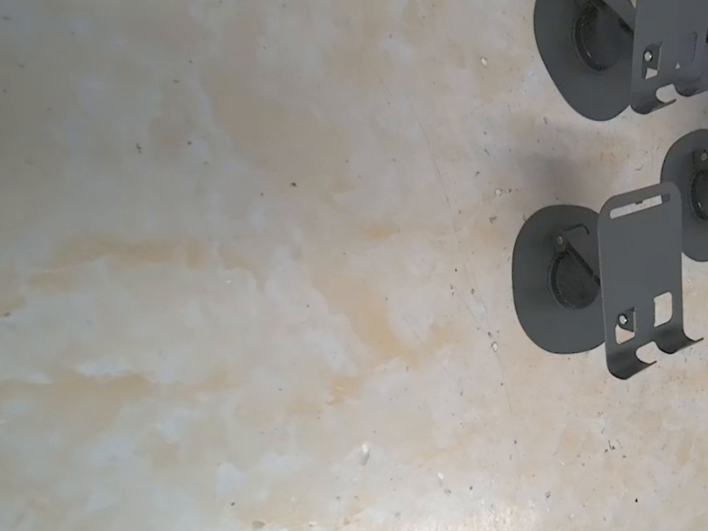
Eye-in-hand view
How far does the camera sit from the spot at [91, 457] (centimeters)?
24.0 cm
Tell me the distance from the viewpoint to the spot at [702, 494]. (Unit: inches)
12.8 in
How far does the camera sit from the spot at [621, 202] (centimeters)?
23.5 cm
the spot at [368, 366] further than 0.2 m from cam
yes
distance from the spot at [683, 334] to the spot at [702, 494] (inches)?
5.9 in
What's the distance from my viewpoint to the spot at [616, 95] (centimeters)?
31.8 cm
